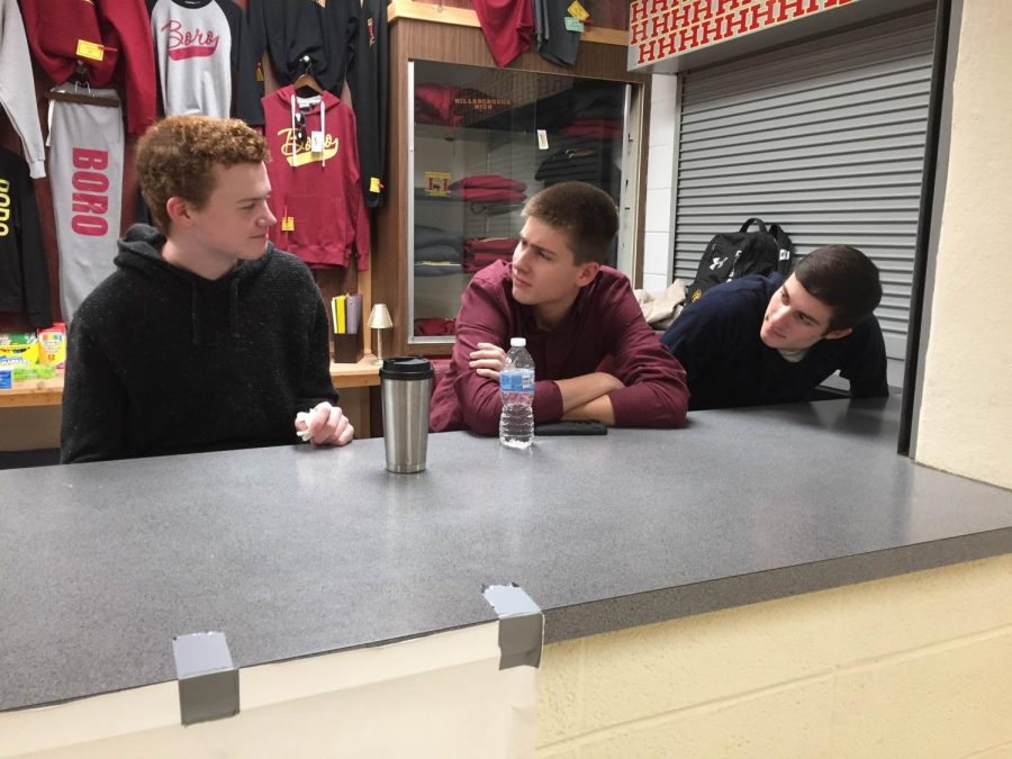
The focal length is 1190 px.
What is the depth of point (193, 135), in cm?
227.2
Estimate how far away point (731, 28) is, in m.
3.391
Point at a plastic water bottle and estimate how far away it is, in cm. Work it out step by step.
Location: (517, 396)
Edges: (516, 446), (518, 337)
Apparent span = √((518 - 516)² + (446 - 337)²) = 109 px
Actual span ≈ 20.0 cm
Distance = focal length × actual span / apparent span = 1190 × 20.0 / 109 = 218.3 cm
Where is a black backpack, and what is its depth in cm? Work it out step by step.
Location: (742, 256)
Edges: (685, 289), (789, 237)
Apparent span = √((789 - 685)² + (289 - 237)²) = 116 px
Actual span ≈ 34.0 cm
Distance = focal length × actual span / apparent span = 1190 × 34.0 / 116 = 348.8 cm
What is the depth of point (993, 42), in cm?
194.3
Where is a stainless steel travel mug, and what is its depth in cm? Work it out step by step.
Location: (406, 412)
Edges: (405, 472), (406, 355)
Apparent span = √((406 - 405)² + (472 - 355)²) = 117 px
Actual span ≈ 19.2 cm
Distance = focal length × actual span / apparent span = 1190 × 19.2 / 117 = 195.3 cm
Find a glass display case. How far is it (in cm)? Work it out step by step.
Location: (496, 169)
Edges: (408, 340), (570, 77)
Apparent span = √((570 - 408)² + (340 - 77)²) = 309 px
Actual span ≈ 107.5 cm
Distance = focal length × actual span / apparent span = 1190 × 107.5 / 309 = 414.0 cm
